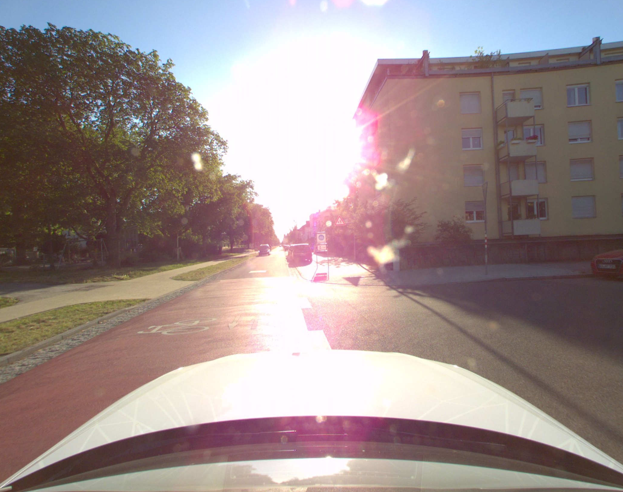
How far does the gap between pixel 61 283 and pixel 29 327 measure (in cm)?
868

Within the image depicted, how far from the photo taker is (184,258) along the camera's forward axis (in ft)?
107

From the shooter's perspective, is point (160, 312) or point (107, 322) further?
point (160, 312)

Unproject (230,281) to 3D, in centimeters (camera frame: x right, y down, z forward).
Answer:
(-372, 161, 1335)

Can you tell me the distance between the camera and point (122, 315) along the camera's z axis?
23.2ft

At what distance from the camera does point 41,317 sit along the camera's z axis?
275 inches

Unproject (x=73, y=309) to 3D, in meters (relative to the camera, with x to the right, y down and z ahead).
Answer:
(-6.45, 1.69, 7.93)

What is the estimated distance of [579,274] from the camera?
1037 centimetres

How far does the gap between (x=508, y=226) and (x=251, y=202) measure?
40.5 metres

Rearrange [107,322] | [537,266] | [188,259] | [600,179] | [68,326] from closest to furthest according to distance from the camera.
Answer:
[68,326], [107,322], [537,266], [600,179], [188,259]

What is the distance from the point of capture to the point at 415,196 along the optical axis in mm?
21724

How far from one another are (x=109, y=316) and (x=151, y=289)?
5051mm

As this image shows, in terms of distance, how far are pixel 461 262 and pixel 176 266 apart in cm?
1956

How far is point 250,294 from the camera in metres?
9.02

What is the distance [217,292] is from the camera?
1000 cm

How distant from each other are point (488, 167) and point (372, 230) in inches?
420

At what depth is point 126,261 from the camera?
2215 cm

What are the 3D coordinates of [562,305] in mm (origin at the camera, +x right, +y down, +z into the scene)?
(5150, 1215, 6014)

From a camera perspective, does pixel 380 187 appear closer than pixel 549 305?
No

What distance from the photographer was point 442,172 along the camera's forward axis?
2177 cm

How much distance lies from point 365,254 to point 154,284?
14046 mm

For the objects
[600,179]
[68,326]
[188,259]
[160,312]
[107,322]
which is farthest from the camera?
[188,259]
